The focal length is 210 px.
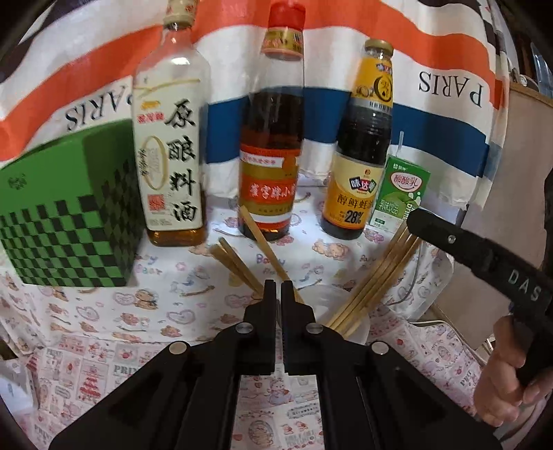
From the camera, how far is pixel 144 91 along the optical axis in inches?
4.60

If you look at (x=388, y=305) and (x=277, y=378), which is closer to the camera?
(x=277, y=378)

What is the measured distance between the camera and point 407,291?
0.338 m

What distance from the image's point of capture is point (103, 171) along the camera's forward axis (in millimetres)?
113

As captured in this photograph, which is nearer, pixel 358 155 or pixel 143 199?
pixel 143 199

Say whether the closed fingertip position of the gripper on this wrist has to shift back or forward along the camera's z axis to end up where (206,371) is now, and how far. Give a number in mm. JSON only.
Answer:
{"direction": "back", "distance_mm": 75}

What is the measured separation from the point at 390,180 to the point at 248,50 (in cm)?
23.4

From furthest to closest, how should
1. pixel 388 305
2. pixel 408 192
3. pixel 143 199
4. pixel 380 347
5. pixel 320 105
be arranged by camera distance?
pixel 388 305, pixel 408 192, pixel 320 105, pixel 143 199, pixel 380 347

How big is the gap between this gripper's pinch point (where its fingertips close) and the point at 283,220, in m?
0.107

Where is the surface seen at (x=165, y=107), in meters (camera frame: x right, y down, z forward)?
(-0.087, -0.097, 0.130)

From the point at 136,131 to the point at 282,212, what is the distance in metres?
0.161

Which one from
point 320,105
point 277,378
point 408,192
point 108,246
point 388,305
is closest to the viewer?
point 108,246

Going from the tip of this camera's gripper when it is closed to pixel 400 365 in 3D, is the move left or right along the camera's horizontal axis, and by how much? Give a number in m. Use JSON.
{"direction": "right", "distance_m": 0.044}

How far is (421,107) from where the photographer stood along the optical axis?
22.1cm

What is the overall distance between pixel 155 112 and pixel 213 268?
0.151 m

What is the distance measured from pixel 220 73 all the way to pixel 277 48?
0.186ft

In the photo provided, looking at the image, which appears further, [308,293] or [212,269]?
[308,293]

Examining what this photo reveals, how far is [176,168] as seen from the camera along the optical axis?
162 millimetres

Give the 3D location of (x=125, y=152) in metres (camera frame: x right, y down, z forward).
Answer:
(-0.138, -0.073, 0.151)

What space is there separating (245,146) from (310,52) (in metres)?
0.134

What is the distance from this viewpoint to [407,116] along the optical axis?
0.228 meters

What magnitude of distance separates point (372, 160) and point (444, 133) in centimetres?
14.6

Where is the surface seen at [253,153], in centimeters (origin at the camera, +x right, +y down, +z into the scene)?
(-2.0, -7.0, 18.4)

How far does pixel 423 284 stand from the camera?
0.386 metres

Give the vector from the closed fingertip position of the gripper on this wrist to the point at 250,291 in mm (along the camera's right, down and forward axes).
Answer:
(-27, 32, 97)

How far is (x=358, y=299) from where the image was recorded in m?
0.215

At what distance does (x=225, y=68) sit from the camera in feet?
0.490
